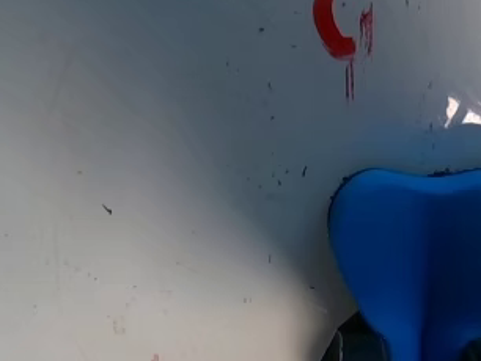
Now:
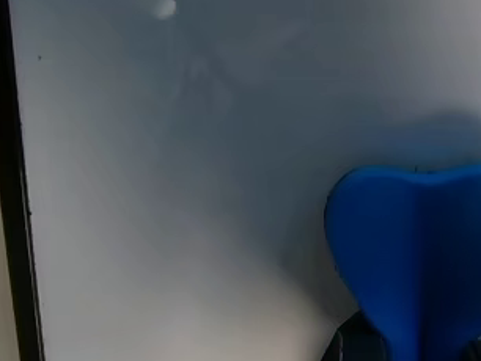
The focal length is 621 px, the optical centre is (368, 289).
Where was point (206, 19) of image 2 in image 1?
out of view
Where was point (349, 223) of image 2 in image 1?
moved
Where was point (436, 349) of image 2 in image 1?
moved
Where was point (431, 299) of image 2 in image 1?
moved
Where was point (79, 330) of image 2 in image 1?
out of view
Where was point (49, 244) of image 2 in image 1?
out of view
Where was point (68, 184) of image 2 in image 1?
out of view
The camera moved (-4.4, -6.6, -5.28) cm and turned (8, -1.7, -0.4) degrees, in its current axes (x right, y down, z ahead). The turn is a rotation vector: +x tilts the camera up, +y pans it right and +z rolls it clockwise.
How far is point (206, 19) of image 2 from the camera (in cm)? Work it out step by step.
Same point in image 1: out of view, so can't triangulate
Depth ≈ 10.6 cm
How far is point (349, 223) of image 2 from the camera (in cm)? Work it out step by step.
Same point in image 1: it moved, so can't triangulate
Depth ≈ 10.5 cm
